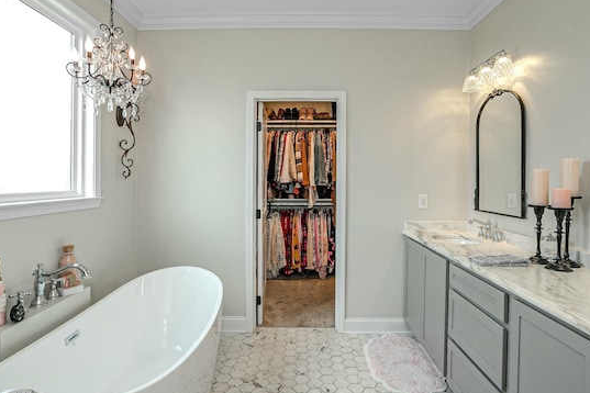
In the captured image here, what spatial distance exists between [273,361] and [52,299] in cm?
145

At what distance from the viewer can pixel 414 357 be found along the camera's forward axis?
2.49 m

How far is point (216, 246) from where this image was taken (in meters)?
2.87

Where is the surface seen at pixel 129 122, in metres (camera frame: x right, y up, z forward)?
(-1.28, 0.57, 2.59)

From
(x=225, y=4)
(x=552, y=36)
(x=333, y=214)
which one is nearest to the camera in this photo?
(x=552, y=36)

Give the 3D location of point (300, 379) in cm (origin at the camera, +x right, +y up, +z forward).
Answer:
(4, -120, 227)

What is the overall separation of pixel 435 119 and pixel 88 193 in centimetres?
267

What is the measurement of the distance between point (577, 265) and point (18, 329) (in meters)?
2.67

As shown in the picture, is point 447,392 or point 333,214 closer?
point 447,392

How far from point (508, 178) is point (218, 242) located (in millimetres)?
2233

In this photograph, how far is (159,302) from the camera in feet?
7.96

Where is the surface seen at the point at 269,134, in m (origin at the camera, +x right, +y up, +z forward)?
(-0.31, 0.76, 4.13)

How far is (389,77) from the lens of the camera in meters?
2.78

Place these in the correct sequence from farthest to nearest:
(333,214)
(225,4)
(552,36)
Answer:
(333,214), (225,4), (552,36)

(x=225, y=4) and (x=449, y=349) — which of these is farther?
(x=225, y=4)

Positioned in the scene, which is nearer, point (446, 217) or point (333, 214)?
point (446, 217)

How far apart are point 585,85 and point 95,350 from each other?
9.54 ft

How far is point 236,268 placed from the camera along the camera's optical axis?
2882 mm

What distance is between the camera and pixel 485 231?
8.10 feet

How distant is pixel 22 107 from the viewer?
1792mm

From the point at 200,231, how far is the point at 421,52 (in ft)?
7.77

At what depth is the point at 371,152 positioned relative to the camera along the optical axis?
9.23 ft

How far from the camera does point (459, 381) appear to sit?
6.27 feet
